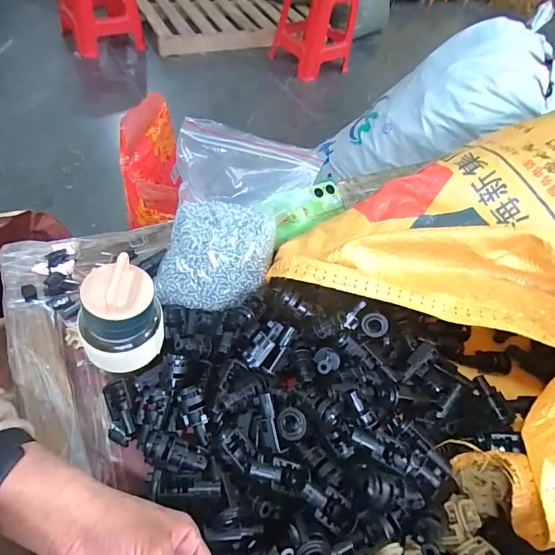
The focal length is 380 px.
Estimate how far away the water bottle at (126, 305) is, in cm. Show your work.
Endpoints: (121, 252), (121, 373)
Physical size ≈ 11.1 cm
Size in pixels = 373 - 252 = 121 px
Depth = focal length × physical size / size in pixels = 380 × 11.1 / 121 = 34.9 cm
